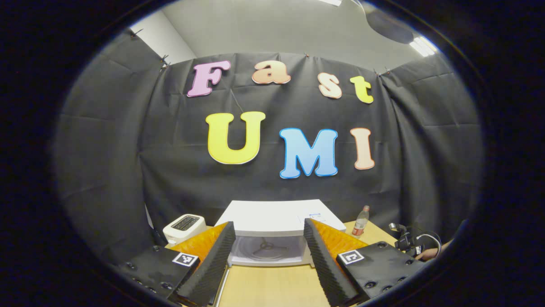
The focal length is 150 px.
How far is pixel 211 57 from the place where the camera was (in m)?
0.799

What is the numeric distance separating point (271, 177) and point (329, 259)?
72.4 cm

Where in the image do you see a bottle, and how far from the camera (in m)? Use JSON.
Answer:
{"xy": [360, 220], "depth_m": 0.542}

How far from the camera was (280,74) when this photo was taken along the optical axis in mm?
826

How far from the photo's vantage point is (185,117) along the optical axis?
29.44 inches

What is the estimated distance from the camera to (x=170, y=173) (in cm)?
69.5

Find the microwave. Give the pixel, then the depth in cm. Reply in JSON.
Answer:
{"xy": [276, 218], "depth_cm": 46.1}

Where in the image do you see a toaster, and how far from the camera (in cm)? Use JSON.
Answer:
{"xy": [183, 226], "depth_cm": 45.4}

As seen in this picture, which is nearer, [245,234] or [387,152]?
[245,234]

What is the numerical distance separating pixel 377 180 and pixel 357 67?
108.3 centimetres

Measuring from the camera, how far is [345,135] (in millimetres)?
843

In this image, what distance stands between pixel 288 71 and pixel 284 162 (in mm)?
693

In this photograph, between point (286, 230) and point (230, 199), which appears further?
point (230, 199)

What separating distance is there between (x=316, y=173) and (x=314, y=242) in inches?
29.48

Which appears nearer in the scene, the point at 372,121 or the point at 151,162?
the point at 151,162

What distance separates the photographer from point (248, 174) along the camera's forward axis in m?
0.769

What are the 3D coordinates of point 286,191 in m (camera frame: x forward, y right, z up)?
(0.791, 0.081, -0.242)

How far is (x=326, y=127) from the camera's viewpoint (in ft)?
2.737

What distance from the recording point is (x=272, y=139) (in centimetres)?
80.2

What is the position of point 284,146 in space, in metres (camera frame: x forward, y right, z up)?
(0.807, 0.069, 0.042)
